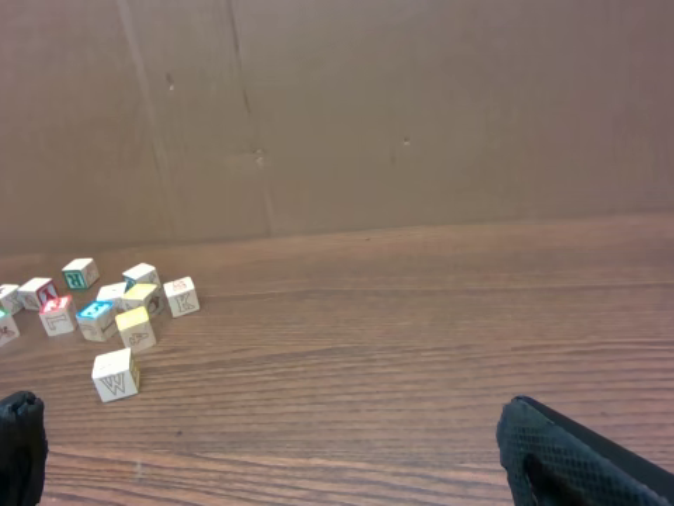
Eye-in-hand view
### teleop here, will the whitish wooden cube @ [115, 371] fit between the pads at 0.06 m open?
yep

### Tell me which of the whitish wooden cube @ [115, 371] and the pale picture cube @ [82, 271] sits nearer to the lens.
the whitish wooden cube

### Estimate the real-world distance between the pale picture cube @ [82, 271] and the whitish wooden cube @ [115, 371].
0.250 m

